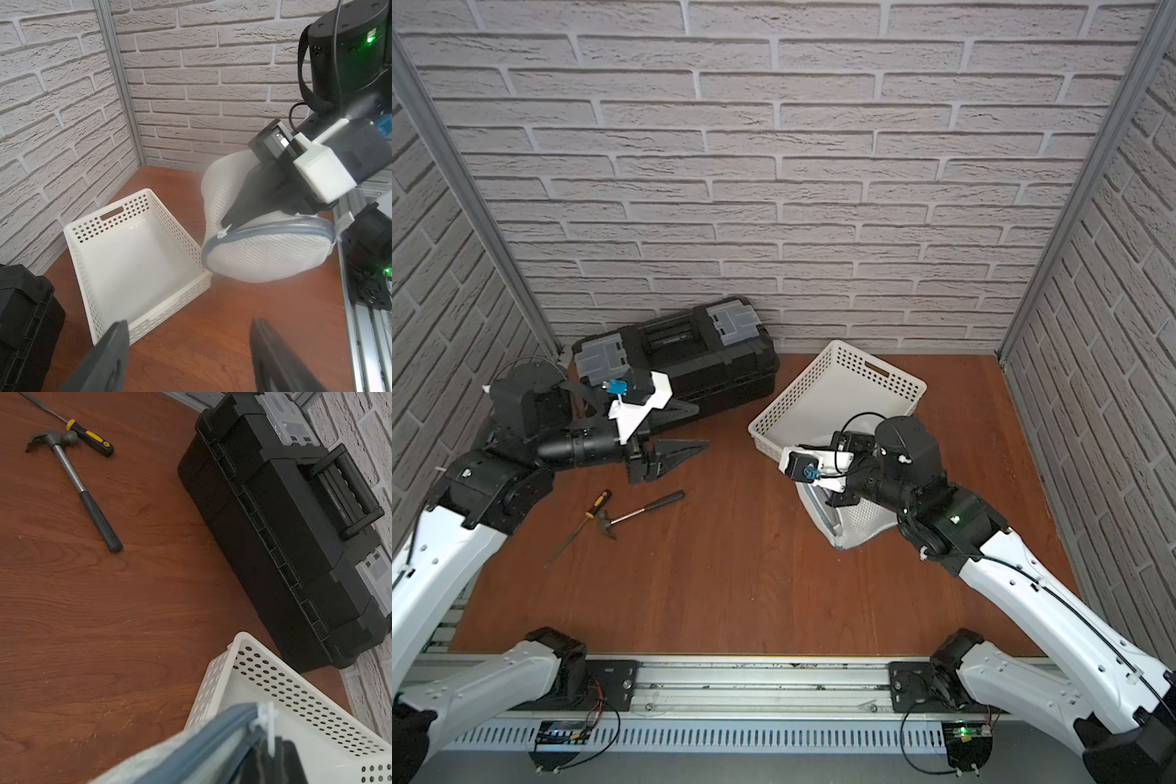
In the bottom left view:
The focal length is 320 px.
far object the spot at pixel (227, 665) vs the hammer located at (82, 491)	hammer located at (82, 491)
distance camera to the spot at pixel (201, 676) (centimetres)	43
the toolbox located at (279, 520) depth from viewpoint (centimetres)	45
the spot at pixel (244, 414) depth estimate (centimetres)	44
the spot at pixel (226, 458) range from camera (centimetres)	48
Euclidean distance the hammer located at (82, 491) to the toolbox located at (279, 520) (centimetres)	26
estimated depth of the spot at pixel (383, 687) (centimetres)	56
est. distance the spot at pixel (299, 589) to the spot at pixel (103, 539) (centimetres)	27
